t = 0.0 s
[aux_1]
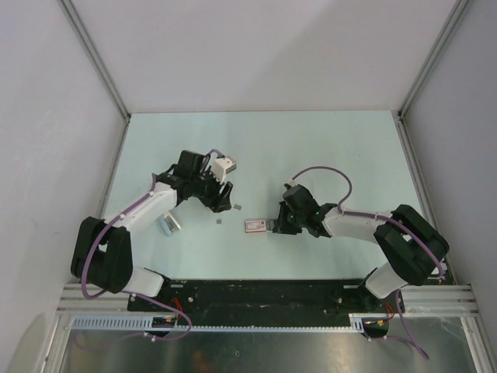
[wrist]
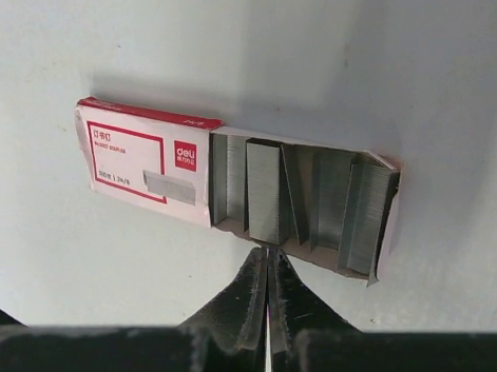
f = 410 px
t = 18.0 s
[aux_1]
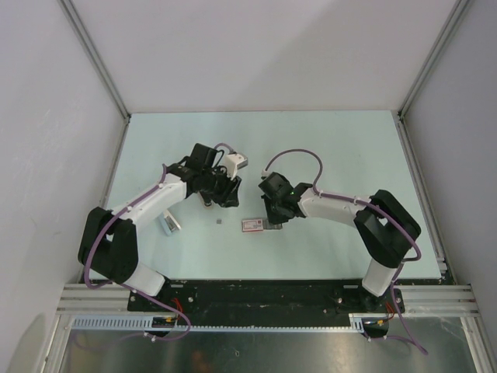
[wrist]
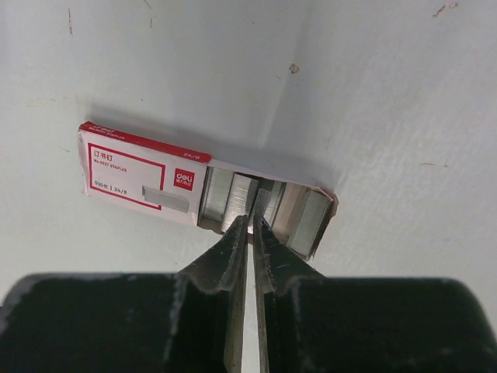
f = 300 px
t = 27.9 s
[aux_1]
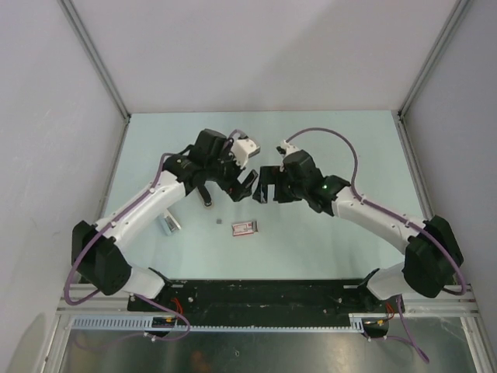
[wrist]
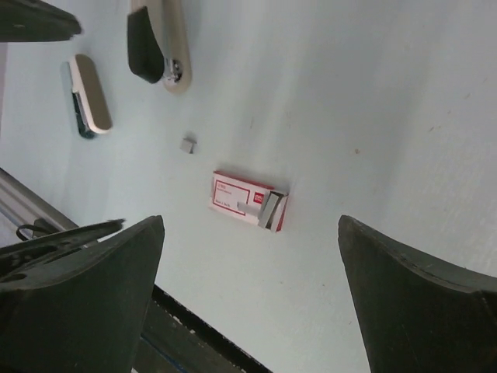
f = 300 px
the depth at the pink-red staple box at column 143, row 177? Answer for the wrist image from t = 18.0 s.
15.0 cm
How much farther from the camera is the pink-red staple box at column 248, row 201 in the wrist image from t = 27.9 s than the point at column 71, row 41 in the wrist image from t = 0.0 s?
11.6 cm
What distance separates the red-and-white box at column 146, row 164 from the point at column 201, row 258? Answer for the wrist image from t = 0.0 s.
4.9 cm
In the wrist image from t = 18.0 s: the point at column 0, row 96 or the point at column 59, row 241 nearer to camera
the point at column 0, row 96
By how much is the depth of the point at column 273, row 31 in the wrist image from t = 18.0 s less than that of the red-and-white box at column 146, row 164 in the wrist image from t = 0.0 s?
3.7 cm
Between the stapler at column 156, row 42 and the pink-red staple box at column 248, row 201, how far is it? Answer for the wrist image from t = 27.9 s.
17.4 cm
